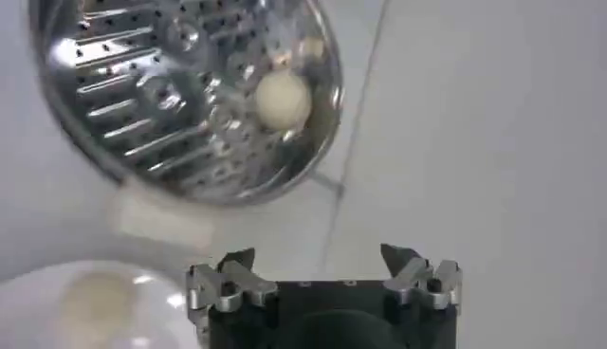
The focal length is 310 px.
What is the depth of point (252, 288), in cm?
12.4
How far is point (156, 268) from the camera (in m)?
0.434
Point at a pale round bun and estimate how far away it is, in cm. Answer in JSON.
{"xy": [283, 97], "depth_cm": 36.6}
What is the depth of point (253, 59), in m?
0.392
